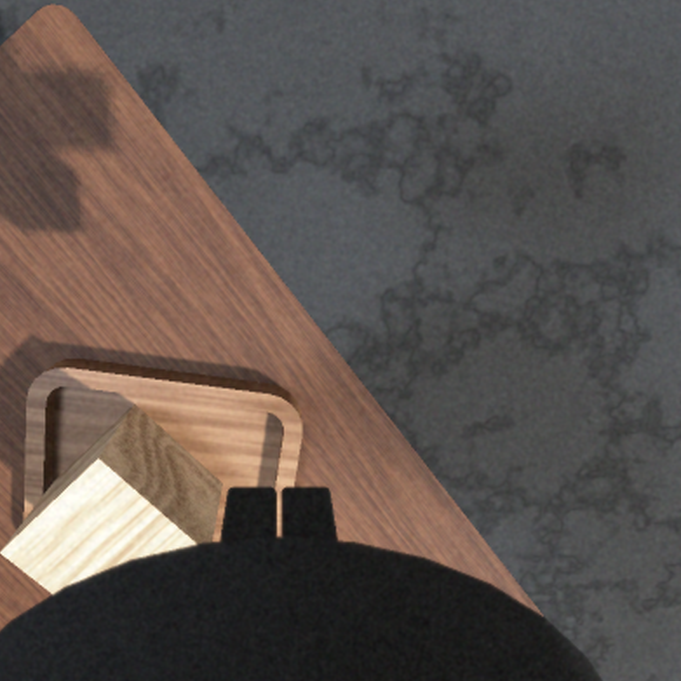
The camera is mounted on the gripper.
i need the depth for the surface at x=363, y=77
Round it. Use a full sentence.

The image puts the surface at x=363, y=77 at a depth of 19 centimetres.

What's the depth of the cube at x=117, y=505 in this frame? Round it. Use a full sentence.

The cube at x=117, y=505 has a depth from the camera of 16 centimetres.

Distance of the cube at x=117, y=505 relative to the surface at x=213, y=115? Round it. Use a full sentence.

Measured in 3D, the distance from the surface at x=213, y=115 to the cube at x=117, y=505 is 13 centimetres.

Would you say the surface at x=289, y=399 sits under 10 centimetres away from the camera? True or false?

False.

